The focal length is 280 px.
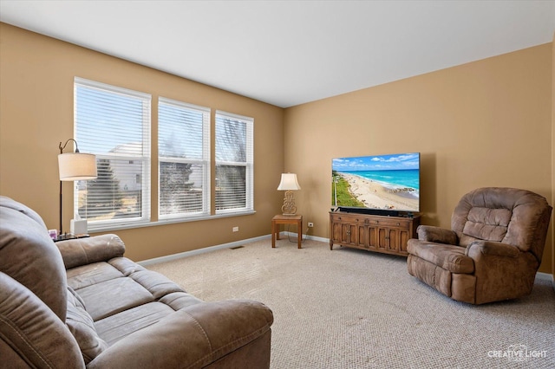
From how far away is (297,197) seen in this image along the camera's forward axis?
19.3ft

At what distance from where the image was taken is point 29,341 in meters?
0.67

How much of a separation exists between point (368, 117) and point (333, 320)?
11.6 ft

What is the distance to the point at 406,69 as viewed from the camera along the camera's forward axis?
13.2 feet

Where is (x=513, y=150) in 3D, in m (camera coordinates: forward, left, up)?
(3.48, -2.99, 0.43)

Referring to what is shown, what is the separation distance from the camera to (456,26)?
9.51 ft

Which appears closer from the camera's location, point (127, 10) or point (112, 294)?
point (112, 294)

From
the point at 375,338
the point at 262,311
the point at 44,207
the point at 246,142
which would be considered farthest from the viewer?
the point at 246,142

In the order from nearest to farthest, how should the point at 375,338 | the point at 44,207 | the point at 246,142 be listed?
the point at 375,338, the point at 44,207, the point at 246,142

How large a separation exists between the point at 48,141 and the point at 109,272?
80.3 inches

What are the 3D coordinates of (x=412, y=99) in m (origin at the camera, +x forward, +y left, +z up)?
(4.30, -2.11, 1.33)

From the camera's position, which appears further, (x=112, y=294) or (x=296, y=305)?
(x=296, y=305)

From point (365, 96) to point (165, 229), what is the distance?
3.97 m

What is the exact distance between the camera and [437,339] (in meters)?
2.06

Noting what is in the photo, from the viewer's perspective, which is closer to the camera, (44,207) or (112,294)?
(112,294)

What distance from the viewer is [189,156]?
14.6 feet

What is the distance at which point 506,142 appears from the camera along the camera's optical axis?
139 inches

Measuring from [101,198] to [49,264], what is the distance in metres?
3.10

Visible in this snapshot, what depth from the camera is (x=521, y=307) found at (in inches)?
101

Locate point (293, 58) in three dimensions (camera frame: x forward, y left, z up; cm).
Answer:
(364, -21, 167)

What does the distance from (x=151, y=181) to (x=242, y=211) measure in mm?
1806

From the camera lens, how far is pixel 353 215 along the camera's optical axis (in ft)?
14.8

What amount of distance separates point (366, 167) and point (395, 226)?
1047 mm
